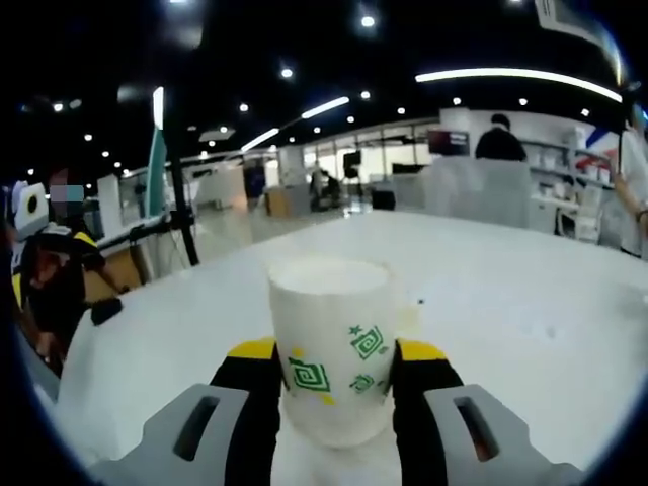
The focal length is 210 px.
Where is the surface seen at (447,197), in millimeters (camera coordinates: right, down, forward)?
(470, -202, 796)

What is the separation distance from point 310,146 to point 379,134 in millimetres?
1874

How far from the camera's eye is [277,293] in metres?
0.077

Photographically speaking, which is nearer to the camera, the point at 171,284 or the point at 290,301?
the point at 290,301

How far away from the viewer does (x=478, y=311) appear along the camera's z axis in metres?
0.234

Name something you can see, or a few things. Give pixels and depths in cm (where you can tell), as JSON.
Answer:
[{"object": "white table", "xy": [527, 334]}, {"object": "white paper cup", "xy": [330, 344], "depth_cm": 7.0}]

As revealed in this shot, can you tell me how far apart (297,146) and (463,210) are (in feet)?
17.779

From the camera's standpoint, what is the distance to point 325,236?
0.647m

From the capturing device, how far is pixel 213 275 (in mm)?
428

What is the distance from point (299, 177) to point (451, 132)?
4142 mm

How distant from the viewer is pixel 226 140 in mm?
4937

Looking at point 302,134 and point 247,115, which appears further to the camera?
point 302,134

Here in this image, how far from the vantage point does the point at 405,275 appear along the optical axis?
0.363m

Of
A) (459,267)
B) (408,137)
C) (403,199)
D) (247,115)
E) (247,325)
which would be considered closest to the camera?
(247,325)

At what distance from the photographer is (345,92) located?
11.415 ft

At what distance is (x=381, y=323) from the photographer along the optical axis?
0.251ft

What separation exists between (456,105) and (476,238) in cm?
488.5

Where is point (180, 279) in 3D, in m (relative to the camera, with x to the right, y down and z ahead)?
(-0.368, 0.081, 0.413)
